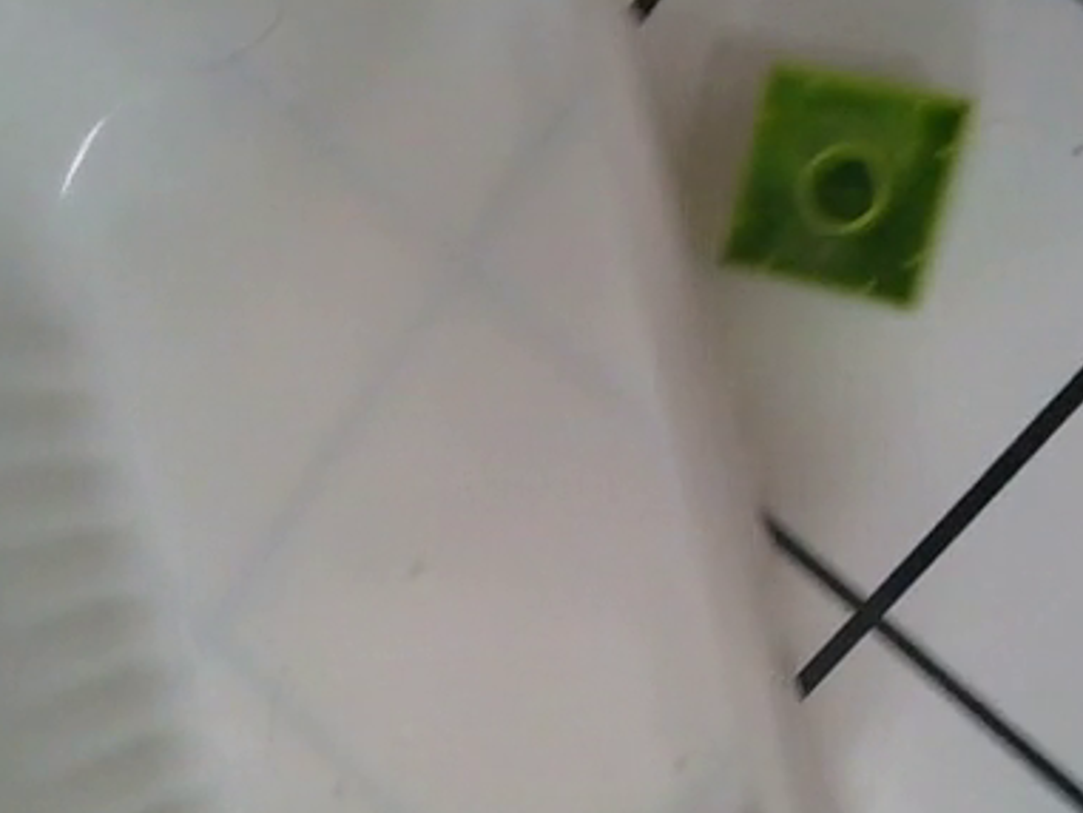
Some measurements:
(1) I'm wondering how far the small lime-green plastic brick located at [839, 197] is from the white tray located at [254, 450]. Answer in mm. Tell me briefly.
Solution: Approximately 133mm.
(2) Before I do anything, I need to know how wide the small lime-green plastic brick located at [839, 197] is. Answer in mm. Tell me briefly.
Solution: I'd estimate 30mm.
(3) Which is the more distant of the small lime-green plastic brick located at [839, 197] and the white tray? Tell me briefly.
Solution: I'd go with the white tray.
